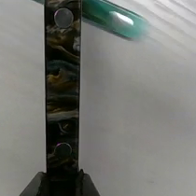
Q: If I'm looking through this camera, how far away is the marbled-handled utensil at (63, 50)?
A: About 12.7 centimetres.
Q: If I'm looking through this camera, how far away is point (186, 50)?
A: About 18.9 centimetres.
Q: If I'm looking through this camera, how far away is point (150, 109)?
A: About 19.5 centimetres.
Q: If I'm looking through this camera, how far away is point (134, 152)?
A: About 20.1 centimetres.
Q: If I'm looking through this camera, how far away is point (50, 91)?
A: About 13.0 centimetres.
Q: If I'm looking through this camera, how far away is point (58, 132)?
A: About 13.3 centimetres.
